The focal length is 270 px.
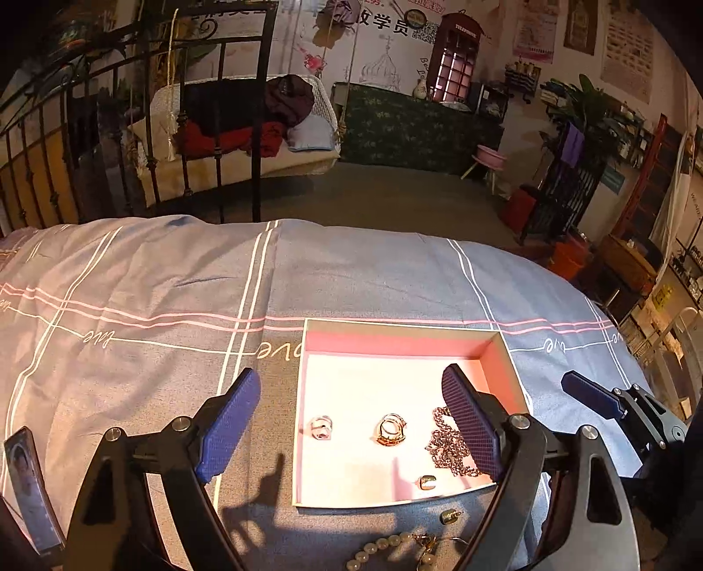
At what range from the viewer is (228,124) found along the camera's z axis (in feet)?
3.625

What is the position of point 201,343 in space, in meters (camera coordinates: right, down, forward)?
(-0.158, 0.050, 0.251)

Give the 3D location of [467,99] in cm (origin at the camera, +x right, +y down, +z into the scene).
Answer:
(130.7, -222.0, 223.1)

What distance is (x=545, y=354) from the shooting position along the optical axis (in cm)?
29.5

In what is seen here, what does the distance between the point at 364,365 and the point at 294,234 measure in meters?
0.227

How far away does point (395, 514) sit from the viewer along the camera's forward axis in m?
0.157

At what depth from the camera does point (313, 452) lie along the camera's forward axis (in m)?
0.189

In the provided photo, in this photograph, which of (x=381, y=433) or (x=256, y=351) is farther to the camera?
(x=256, y=351)

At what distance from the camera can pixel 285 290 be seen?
317mm

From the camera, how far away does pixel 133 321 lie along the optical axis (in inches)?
9.69

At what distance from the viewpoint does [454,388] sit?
0.100 meters

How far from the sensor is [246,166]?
3.700 ft

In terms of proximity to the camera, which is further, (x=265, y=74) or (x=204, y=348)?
(x=265, y=74)

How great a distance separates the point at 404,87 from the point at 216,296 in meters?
2.920

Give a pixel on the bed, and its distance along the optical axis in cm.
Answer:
[132, 272], 29.4 cm

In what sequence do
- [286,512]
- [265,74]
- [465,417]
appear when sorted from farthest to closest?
[265,74]
[286,512]
[465,417]

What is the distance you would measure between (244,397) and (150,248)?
14.79 inches

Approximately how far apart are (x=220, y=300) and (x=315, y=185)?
1.695 m
